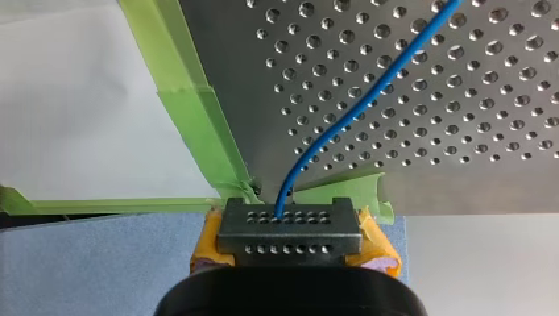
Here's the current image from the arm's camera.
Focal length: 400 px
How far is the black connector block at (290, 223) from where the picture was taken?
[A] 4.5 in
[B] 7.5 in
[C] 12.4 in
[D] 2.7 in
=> [A] 4.5 in
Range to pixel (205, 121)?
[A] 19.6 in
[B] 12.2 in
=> [B] 12.2 in
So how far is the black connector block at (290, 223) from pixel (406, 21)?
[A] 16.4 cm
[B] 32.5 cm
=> [A] 16.4 cm
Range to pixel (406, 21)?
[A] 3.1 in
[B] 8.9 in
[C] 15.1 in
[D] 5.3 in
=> [B] 8.9 in
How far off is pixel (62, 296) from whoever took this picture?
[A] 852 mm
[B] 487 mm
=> [B] 487 mm
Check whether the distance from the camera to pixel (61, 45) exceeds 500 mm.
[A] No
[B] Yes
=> [A] No
